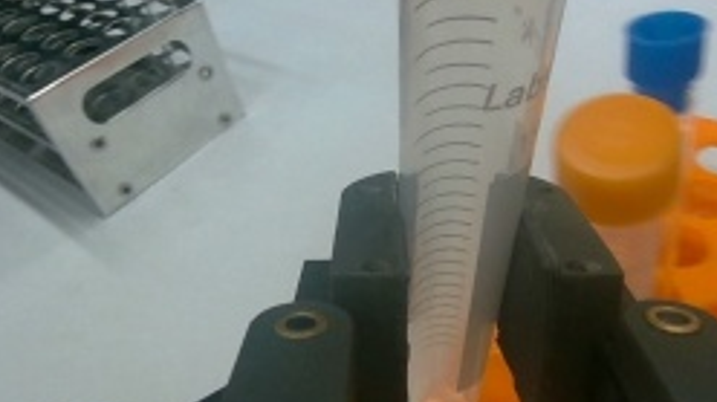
[request] Is the orange cap at column 620, row 134's width bigger than 0.008 m?
[reply] Yes.
